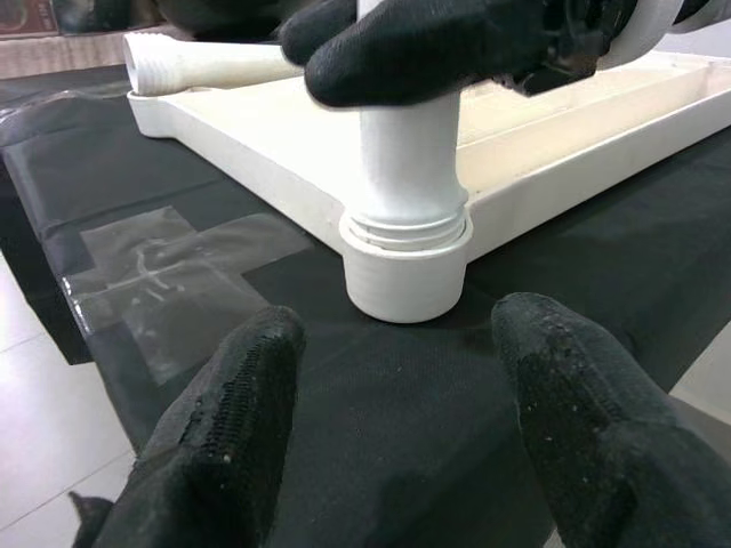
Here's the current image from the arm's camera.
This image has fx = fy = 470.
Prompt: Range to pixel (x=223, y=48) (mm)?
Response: 402 millimeters

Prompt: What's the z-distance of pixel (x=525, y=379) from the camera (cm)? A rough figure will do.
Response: 8 centimeters

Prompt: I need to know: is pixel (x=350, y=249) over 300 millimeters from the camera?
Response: No

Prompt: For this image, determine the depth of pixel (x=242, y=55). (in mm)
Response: 407 millimeters

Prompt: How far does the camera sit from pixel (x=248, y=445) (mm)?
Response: 64 millimeters

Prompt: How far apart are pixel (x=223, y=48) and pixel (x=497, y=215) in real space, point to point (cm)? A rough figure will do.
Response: 32 centimeters

